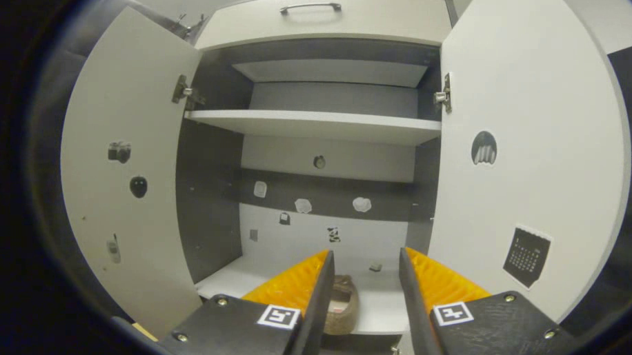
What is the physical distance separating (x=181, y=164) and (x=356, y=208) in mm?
439

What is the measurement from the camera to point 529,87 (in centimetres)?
8.2

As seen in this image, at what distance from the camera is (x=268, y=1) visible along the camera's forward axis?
31.1cm

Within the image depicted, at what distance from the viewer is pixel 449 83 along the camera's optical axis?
0.748 ft

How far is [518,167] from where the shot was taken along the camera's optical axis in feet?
0.341

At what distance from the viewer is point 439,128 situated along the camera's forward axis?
0.944 feet

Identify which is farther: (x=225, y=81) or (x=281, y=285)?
(x=225, y=81)

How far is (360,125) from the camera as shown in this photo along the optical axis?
1.110ft

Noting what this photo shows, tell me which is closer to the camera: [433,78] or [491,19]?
[491,19]

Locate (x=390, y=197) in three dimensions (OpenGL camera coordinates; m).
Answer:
(0.193, -0.062, -0.555)

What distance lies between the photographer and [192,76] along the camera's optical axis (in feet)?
1.170

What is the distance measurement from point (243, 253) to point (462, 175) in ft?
2.211

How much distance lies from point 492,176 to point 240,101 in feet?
2.002

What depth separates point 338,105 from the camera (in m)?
0.575

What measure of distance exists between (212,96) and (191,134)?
11.1 cm

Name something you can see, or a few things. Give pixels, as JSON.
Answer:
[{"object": "open cabinet", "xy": [329, 126]}]

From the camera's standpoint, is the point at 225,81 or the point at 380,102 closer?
the point at 225,81

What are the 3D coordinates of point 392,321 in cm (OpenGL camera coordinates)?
(13.6, -35.7, -36.4)
